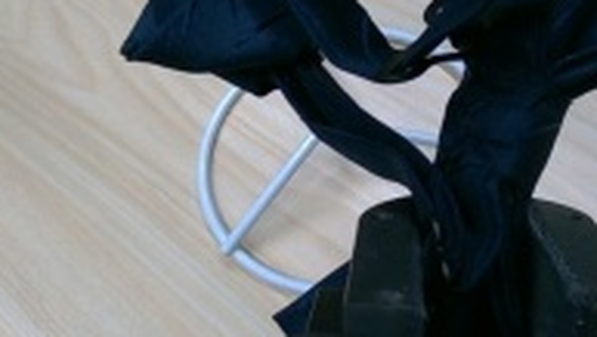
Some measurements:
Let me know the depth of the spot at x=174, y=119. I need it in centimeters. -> I'd say 34.0 centimeters.
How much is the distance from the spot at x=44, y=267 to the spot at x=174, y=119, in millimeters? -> It's about 89 millimeters.
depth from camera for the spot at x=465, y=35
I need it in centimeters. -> It's 9.2 centimeters away.
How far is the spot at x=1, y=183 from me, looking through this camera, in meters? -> Somewhere near 0.346 meters.
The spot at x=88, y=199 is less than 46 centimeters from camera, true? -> yep
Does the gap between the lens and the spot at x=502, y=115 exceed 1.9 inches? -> yep
